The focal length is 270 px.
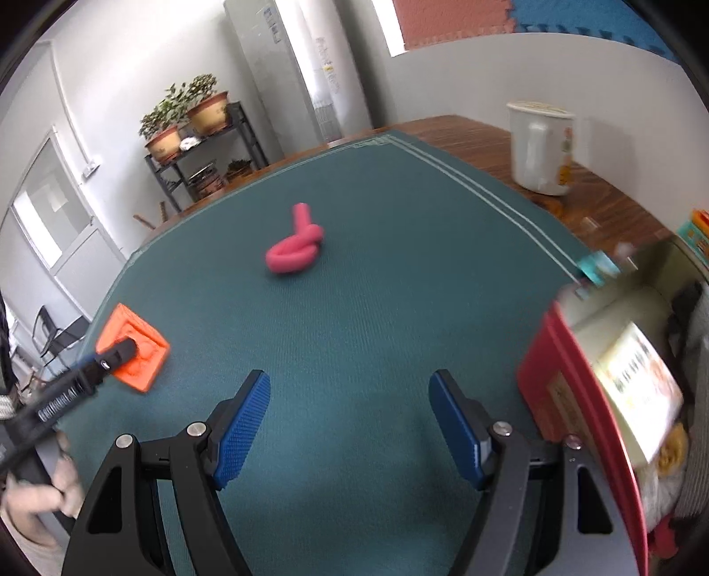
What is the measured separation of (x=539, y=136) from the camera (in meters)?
0.185

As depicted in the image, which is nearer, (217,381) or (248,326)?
(217,381)

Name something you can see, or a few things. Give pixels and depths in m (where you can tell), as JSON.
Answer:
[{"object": "white mug", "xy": [540, 148], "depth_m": 0.194}, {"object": "red container", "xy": [571, 390], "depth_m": 0.073}, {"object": "teal binder clip", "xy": [598, 266]}]

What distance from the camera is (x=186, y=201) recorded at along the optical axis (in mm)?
1546

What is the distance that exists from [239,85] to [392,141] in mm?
1424

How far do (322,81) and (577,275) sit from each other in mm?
1267

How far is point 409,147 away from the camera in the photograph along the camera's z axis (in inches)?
16.72

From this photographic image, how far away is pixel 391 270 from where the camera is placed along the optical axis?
8.64 inches

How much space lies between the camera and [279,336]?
20.5 centimetres

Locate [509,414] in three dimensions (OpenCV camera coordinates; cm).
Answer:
(8.6, 6.0, 11.8)

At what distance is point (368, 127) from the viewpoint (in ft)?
3.909

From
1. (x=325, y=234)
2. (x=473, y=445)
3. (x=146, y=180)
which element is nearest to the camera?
(x=473, y=445)

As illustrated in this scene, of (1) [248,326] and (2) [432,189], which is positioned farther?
(2) [432,189]

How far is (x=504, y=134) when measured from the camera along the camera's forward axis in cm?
40.3

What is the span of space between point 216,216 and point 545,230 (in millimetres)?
532

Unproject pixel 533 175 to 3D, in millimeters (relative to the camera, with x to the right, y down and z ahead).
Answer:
(206, -140, 226)

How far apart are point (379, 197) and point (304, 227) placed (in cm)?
11.2

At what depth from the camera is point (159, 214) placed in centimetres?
161.2
